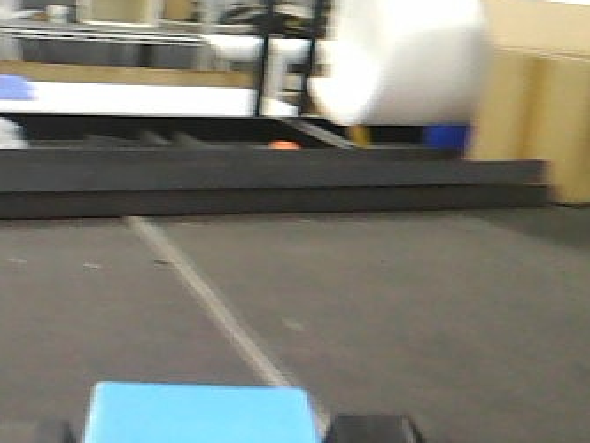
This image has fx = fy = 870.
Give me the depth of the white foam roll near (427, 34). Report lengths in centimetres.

177 centimetres

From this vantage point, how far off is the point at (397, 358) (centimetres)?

88 centimetres

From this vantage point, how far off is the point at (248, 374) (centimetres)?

80 centimetres

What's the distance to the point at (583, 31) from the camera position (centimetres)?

172 centimetres

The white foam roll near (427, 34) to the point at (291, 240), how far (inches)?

29 inches

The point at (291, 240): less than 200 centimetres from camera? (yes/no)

yes

